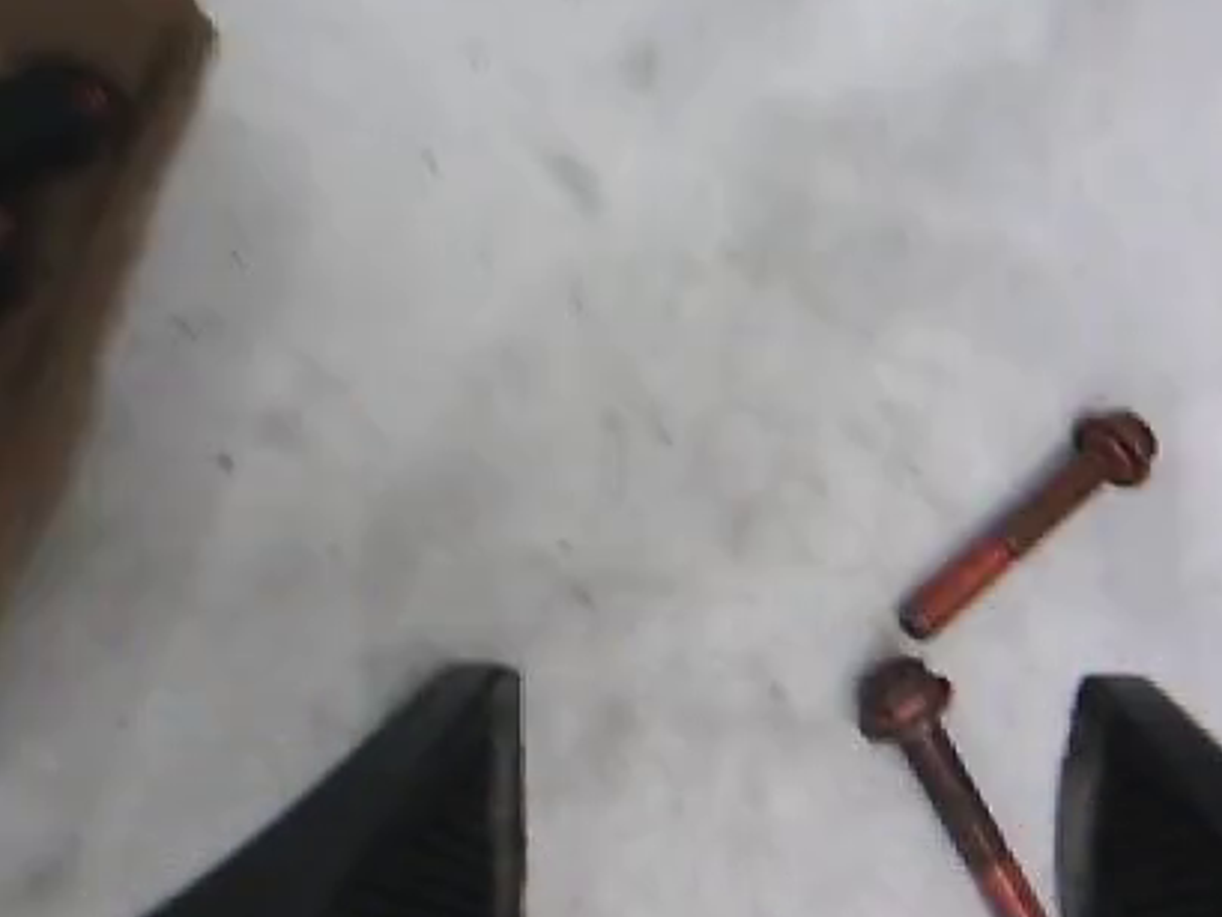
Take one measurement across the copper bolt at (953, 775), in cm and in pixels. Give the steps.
Physical span ≈ 5.9 cm
Edge pixels: (878, 666), (1036, 894)
Apparent span = √((1036 - 878)² + (894 - 666)²) = 277 px
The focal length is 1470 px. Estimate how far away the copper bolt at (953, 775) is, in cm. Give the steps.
Distance from the camera = focal length · physical span / apparent span = 1470 · 5.9 / 277 = 31.3 cm
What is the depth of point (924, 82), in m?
0.321
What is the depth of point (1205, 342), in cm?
35.3
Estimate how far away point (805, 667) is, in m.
0.286
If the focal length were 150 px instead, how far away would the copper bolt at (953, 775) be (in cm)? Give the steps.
Distance from the camera = focal length · physical span / apparent span = 150 · 5.9 / 277 = 3.2 cm
